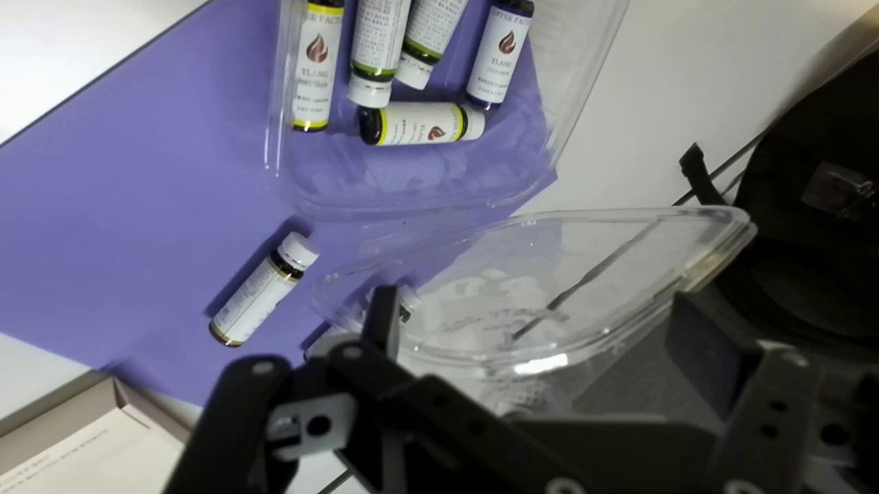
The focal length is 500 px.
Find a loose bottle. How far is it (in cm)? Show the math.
Position in the image: (264, 288)
Edges: (219, 341), (308, 239)
Size in the image = sqrt((308 - 219)**2 + (341 - 239)**2) = 135 px
True size ~ 8.1 cm
Distance from the camera = focal length * true size / size in the image = 500 * 8.1 / 135 = 30.0 cm
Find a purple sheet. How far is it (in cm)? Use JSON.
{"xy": [158, 184], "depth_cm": 24.9}
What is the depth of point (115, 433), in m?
0.288
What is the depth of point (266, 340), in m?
0.352
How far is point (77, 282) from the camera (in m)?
0.254
